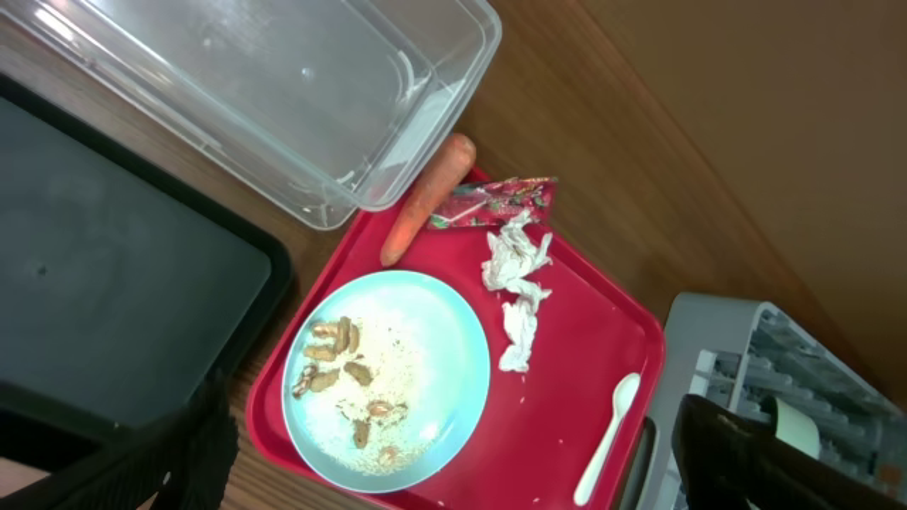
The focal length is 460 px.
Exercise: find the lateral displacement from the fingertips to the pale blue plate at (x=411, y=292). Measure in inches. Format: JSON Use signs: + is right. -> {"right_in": -1.5}
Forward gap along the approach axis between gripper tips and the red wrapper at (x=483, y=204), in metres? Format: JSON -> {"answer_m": 0.342}
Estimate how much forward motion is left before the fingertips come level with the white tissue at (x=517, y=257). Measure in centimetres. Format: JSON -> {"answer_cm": 33.1}
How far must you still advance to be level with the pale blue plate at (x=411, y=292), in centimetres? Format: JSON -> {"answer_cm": 27.9}
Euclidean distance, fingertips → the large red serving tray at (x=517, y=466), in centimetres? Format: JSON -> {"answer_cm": 41.7}
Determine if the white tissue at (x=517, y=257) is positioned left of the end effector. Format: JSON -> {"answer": false}
